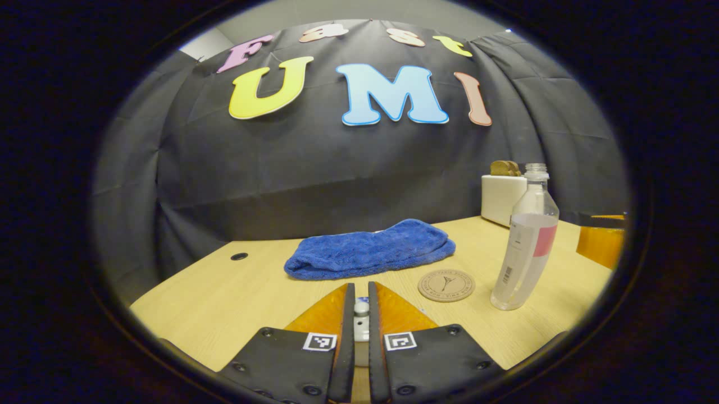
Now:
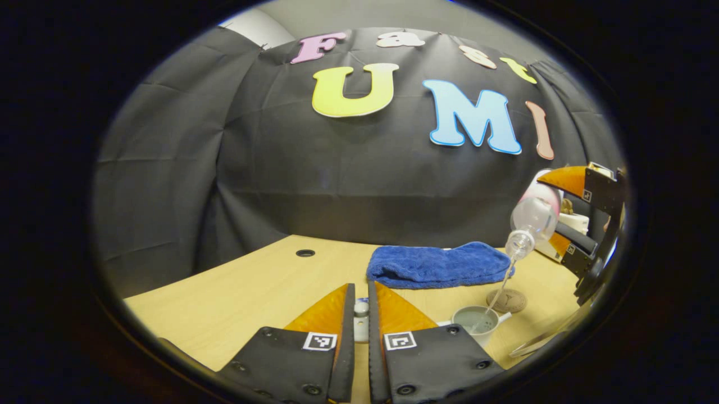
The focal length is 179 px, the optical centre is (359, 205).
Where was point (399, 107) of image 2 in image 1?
[312, 97]
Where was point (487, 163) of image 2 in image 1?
[410, 136]
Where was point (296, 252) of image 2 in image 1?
[231, 257]
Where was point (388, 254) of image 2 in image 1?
[311, 245]
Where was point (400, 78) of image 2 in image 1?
[315, 69]
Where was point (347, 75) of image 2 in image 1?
[263, 75]
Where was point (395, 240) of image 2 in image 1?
[326, 231]
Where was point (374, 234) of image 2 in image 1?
[305, 227]
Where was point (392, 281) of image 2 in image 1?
[309, 273]
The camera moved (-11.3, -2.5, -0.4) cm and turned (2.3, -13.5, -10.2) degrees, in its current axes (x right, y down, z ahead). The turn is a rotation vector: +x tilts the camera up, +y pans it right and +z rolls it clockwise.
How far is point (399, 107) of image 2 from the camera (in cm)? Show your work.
In image 1: (312, 97)
Lens distortion: too large to triangulate
Depth: about 53.4 cm
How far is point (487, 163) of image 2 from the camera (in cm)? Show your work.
In image 1: (410, 136)
Lens distortion: too large to triangulate
Depth: about 48.4 cm
